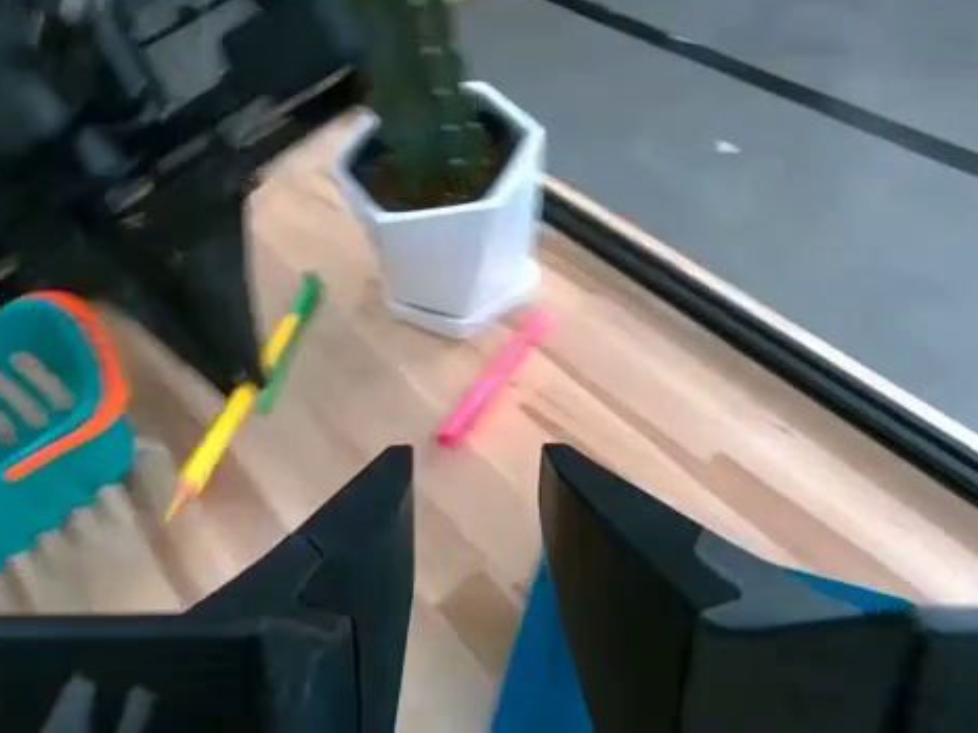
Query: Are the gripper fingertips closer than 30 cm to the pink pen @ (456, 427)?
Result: No.
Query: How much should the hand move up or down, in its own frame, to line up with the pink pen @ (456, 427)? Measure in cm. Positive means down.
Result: +16.1
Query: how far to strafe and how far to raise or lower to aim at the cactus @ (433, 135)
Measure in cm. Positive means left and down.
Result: [+0.3, -3.5]
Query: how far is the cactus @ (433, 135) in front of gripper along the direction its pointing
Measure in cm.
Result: 35.1
